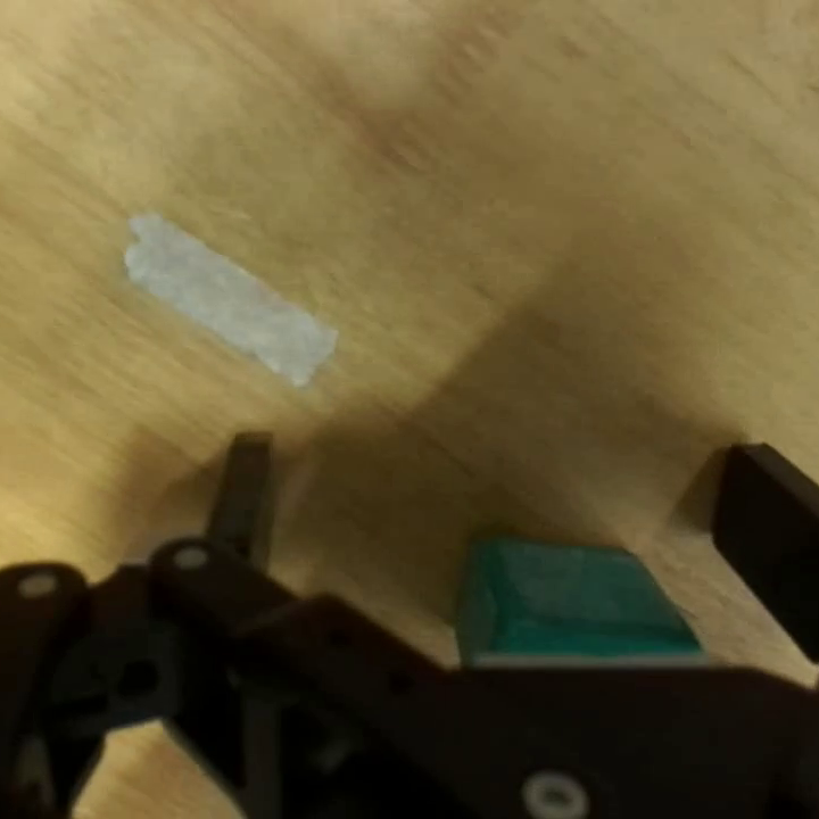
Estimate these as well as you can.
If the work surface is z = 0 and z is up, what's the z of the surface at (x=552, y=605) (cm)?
approx. 2.5 cm
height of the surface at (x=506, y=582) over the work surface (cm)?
approx. 1.8 cm
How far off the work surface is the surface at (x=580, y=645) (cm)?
approx. 3.3 cm
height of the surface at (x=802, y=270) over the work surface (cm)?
approx. 0.0 cm
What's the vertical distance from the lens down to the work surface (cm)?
approx. 15.0 cm
